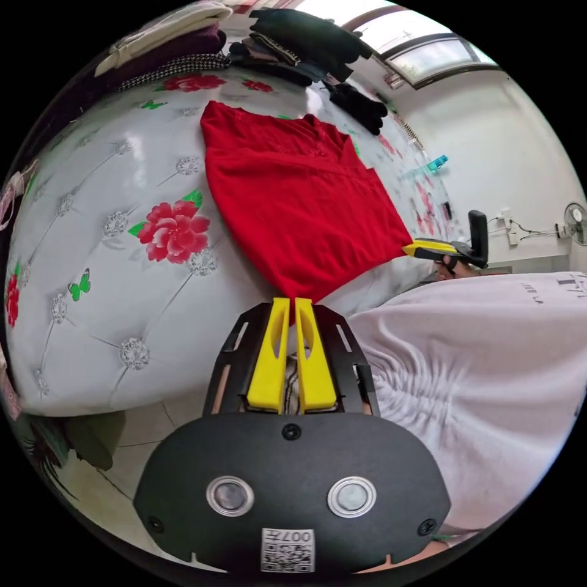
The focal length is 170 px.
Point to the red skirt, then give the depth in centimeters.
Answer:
[293,189], 20.7 centimeters

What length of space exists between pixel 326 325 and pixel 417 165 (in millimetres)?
1301

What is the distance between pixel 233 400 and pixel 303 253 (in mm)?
174

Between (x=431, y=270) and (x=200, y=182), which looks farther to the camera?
(x=431, y=270)

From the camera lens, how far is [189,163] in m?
0.148

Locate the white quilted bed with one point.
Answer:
[91, 202]

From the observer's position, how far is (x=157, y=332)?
127mm

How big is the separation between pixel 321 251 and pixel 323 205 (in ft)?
0.258

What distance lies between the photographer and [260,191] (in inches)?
7.33

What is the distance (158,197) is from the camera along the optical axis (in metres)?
0.132

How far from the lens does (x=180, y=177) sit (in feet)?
0.471

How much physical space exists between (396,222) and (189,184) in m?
0.344

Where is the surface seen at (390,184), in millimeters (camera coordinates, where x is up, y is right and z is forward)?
(335, 279, 392)

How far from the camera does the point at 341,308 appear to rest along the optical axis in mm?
245

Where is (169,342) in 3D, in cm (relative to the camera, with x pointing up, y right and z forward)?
(-4.0, -11.7, 13.2)

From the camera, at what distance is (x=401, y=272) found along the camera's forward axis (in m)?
0.358

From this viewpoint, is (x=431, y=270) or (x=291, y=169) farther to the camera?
(x=431, y=270)

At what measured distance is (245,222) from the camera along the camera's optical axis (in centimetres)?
17.4

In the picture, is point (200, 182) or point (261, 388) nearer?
point (261, 388)
